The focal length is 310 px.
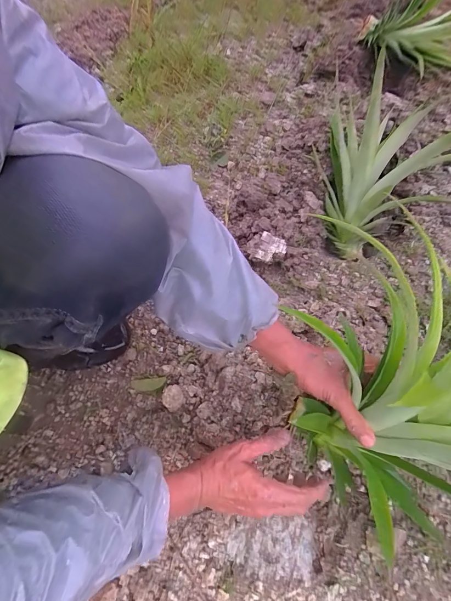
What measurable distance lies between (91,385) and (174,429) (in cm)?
16.9

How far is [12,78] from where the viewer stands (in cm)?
19.2

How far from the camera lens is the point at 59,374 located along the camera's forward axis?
0.55 metres

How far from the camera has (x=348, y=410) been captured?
13.59 inches

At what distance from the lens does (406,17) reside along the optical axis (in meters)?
0.93

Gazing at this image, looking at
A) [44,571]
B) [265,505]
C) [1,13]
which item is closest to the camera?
[1,13]

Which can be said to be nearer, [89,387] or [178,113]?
[89,387]

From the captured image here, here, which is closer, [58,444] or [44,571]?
[44,571]

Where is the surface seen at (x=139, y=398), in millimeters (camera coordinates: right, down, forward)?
(-150, 171, 540)

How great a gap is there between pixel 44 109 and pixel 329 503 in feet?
2.08

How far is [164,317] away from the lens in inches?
14.50

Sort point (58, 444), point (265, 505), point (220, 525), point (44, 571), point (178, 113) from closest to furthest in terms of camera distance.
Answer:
point (44, 571), point (265, 505), point (220, 525), point (58, 444), point (178, 113)

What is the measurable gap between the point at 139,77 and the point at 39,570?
1124mm

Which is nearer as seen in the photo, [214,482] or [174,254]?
[174,254]

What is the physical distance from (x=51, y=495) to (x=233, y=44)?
51.57 inches

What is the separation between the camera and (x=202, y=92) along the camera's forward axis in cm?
86.9

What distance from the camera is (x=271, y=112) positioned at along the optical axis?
82.5cm

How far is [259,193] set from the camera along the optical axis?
2.158ft

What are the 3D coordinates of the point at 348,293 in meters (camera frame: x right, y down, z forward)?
(0.245, -0.014, 0.618)

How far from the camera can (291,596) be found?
1.412 ft

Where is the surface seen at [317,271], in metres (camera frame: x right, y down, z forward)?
(0.189, -0.059, 0.635)

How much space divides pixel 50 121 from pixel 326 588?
24.62 inches

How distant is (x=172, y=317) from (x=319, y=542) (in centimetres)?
42.0
